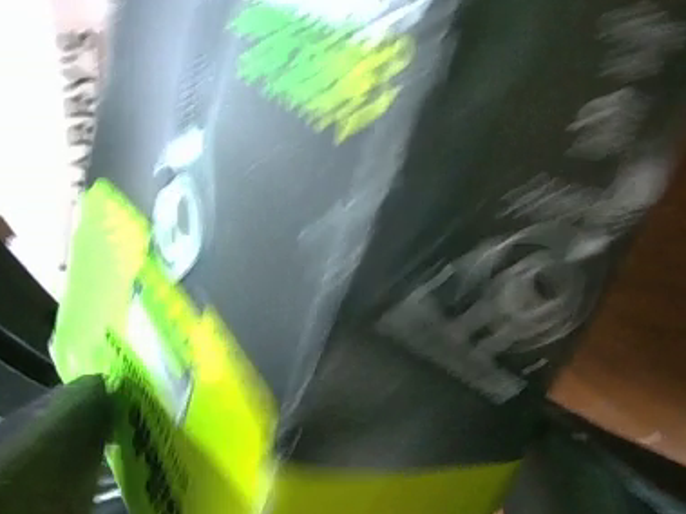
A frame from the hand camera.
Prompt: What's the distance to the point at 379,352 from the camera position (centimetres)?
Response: I'd estimate 8.6 centimetres.

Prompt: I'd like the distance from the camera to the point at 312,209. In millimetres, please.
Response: Maybe 88 millimetres.

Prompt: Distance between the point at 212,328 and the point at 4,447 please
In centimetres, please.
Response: approx 3.4 centimetres

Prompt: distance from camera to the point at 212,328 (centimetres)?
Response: 10.5 centimetres.

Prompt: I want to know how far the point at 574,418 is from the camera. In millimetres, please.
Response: 116 millimetres, roughly.

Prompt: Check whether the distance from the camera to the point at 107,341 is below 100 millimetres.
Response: no

